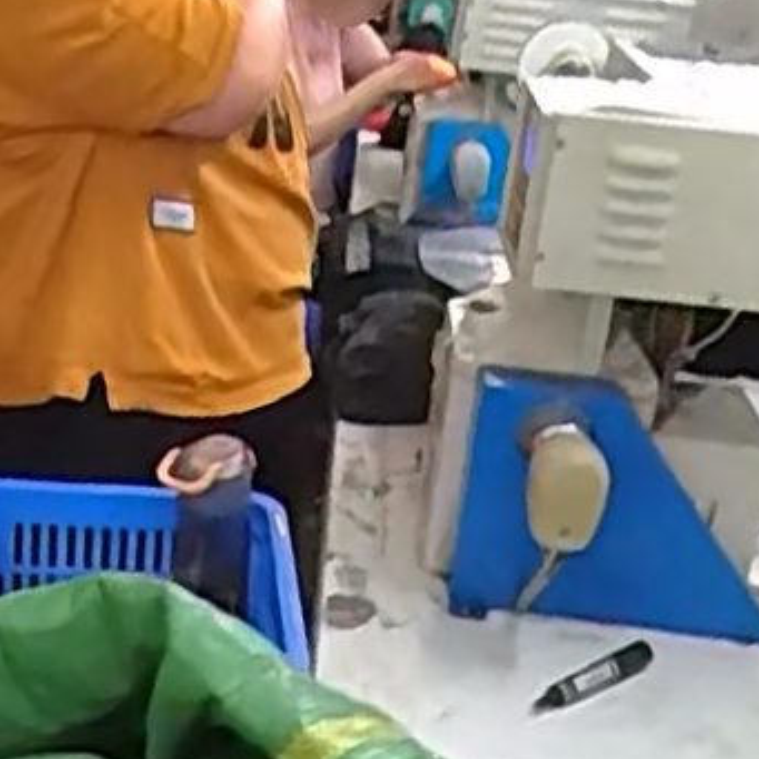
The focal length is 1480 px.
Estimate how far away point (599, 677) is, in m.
1.11
